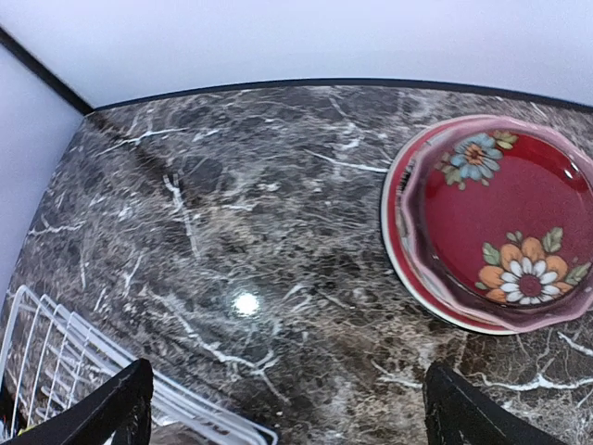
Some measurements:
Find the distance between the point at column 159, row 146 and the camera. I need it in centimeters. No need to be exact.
50 cm
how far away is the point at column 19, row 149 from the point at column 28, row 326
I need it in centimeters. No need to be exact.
43 cm
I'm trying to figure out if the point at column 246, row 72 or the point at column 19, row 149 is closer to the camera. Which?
the point at column 246, row 72
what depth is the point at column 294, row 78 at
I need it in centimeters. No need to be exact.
46 cm
